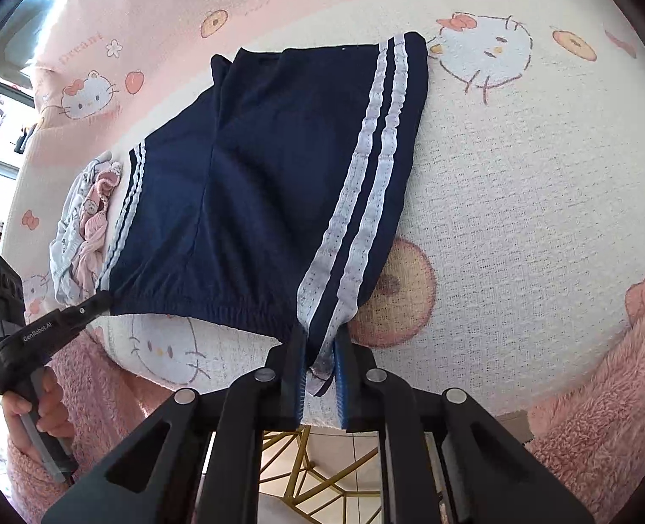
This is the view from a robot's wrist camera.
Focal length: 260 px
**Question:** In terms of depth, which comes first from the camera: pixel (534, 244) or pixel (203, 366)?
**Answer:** Pixel (534, 244).

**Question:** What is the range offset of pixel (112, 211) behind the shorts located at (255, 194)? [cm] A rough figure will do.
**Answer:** 16 cm.

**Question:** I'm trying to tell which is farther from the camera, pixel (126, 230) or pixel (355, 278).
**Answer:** Pixel (126, 230).

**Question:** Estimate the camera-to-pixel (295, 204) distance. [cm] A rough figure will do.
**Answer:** 16 cm.

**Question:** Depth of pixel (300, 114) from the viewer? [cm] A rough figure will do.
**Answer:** 17 cm.

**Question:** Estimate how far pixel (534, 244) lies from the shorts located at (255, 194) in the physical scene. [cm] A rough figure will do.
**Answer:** 18 cm.

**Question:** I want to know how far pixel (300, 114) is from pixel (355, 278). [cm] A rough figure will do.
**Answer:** 13 cm.

